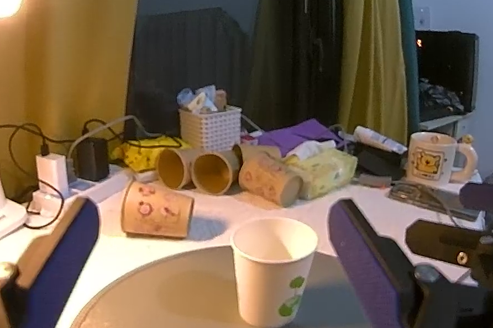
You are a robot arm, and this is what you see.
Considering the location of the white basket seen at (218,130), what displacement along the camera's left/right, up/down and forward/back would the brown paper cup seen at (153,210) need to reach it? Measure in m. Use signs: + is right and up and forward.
0.084, 0.086, 0.263
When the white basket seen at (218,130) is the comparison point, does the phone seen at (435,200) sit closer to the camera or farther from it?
closer
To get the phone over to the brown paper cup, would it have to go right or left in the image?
left
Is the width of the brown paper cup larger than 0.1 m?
No.
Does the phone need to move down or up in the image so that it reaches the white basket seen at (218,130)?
up
